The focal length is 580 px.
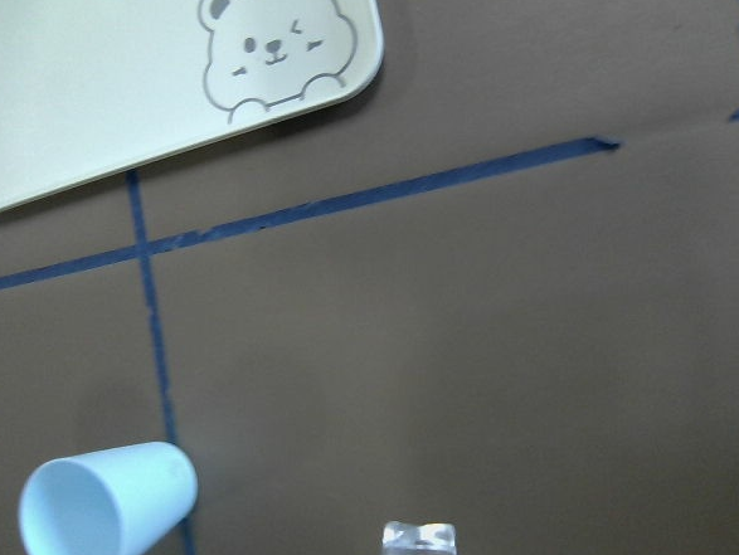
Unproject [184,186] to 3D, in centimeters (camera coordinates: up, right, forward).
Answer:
(6.3, -12.9, 40.6)

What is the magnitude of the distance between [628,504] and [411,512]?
12.3 cm

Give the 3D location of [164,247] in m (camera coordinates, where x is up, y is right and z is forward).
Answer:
(0.021, -0.145, 0.410)

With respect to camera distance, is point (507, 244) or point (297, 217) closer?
point (507, 244)

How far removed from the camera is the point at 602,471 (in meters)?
0.319

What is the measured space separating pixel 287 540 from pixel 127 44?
36.4cm

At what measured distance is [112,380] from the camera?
1.385ft

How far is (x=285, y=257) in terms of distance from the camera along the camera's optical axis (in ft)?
1.252

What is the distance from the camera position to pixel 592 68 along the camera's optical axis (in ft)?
1.067

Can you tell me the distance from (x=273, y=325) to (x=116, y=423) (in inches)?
5.75

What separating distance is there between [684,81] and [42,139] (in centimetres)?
43.8

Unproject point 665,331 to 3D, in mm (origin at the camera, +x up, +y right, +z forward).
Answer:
(-29, 158, 311)

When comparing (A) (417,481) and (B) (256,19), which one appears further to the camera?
(B) (256,19)

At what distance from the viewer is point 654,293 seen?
12.34 inches

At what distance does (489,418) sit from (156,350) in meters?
0.233

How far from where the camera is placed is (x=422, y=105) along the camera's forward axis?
35.5 centimetres

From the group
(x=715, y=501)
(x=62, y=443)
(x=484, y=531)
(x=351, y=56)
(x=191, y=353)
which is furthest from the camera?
(x=62, y=443)

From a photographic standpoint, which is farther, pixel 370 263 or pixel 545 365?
pixel 370 263

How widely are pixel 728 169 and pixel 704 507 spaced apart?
0.178 m

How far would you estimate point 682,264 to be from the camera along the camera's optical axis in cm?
30.9

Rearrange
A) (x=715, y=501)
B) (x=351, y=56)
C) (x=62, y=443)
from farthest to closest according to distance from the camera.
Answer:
(x=62, y=443)
(x=351, y=56)
(x=715, y=501)

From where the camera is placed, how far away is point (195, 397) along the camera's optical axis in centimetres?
40.0

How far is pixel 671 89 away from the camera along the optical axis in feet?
1.025
